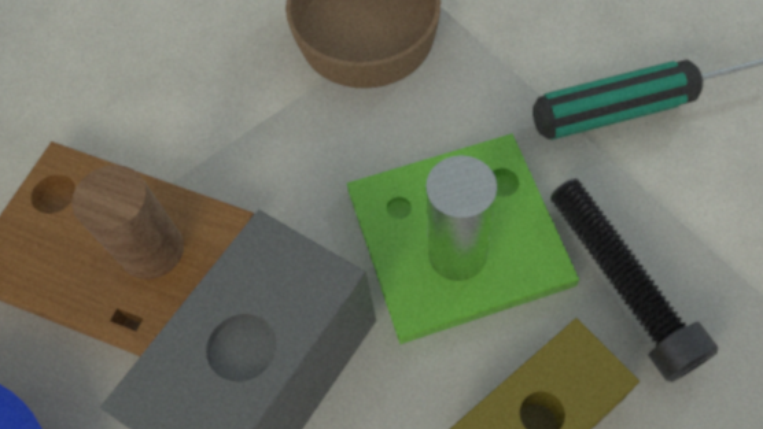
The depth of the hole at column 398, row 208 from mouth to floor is 4 millimeters.
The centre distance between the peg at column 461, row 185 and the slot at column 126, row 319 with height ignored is 140 millimeters.
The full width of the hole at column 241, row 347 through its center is 25 millimeters.
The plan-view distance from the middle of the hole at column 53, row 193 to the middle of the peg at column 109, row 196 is 55 millimeters.
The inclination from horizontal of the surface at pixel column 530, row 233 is 0°.
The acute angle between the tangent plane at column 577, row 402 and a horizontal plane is 0°.
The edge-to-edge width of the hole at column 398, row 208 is 11 millimeters.
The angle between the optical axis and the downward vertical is 27°.
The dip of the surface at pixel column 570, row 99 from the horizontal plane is 7°.
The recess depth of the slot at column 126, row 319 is 12 millimeters.
